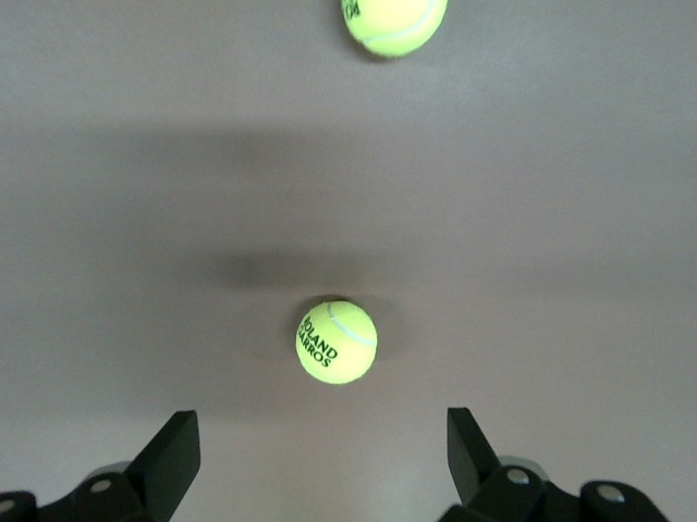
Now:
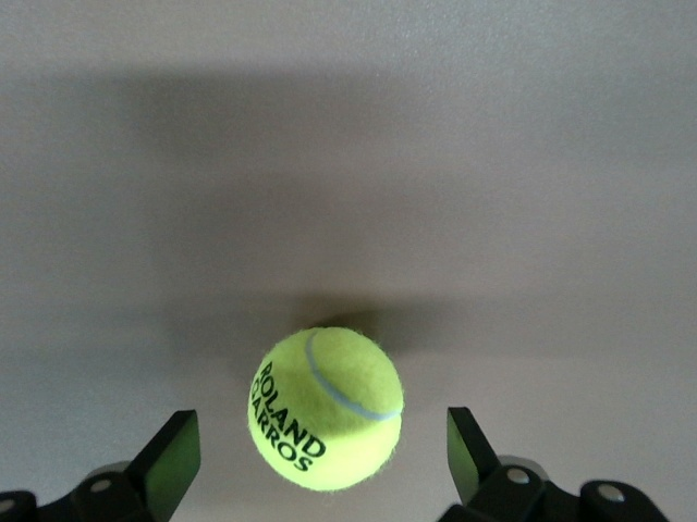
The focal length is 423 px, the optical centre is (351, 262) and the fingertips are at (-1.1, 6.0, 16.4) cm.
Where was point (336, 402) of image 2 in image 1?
[343, 332]
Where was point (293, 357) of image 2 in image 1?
[321, 313]
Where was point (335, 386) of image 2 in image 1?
[342, 325]
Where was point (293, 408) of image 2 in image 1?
[322, 335]
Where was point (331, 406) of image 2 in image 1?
[340, 334]
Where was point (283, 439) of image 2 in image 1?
[317, 350]
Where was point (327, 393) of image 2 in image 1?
[338, 328]
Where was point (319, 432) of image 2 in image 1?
[334, 345]
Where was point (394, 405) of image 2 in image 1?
[371, 338]
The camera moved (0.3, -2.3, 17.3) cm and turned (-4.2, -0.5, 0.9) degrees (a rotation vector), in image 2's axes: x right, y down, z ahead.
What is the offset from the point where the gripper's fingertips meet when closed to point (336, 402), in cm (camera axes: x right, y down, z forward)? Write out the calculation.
Same point in image 1: (343, 332)
Lens distortion: small
Corrected for the turn = (343, 332) rotated by (4.2, 0.5, -0.9) degrees = (348, 301)
Disparity in y = 301 - 402 = -101 px
Pixels from centre = 301 - 262 = 39 px
Depth = (focal length × move down - pixels from centre × move ahead) / disparity = (423 × (-2.3) - 39 × 17.3) / (-101) = (-972.9 - 674.7) / (-101) = -1647.6 / (-101) = 16.3 cm
Right of the camera = (x - centre x) × depth / focal length = (336 - 351) × 16.3 / 423 = -0.6 cm
Down from the camera = (y - centre y) × depth / focal length = (402 - 262) × 16.3 / 423 = 5.4 cm
Offset = (right, down, depth) - fingertips = (-0.6, 5.4, 16.3) - (-1.1, 6.0, 16.4) = (0.5, -0.6, -0.1) cm
Between the fingers? yes
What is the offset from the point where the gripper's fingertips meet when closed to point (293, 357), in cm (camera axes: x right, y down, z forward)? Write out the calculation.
Same point in image 1: (321, 313)
Lens distortion: small
Corrected for the turn = (321, 313) rotated by (4.2, 0.5, -0.9) degrees = (325, 282)
Disparity in y = 282 - 357 = -75 px
Pixels from centre = 282 - 262 = 20 px
Depth = (focal length × move down - pixels from centre × move ahead) / disparity = (423 × (-2.3) - 20 × 17.3) / (-75) = (-972.9 - 346) / (-75) = -1318.9 / (-75) = 17.6 cm
Right of the camera = (x - centre x) × depth / focal length = (293 - 351) × 17.6 / 423 = -2.4 cm
Down from the camera = (y - centre y) × depth / focal length = (357 - 262) × 17.6 / 423 = 4.0 cm
Offset = (right, down, depth) - fingertips = (-2.4, 4.0, 17.6) - (-1.1, 6.0, 16.4) = (-1.3, -2.0, 1.2) cm
Between the fingers? no
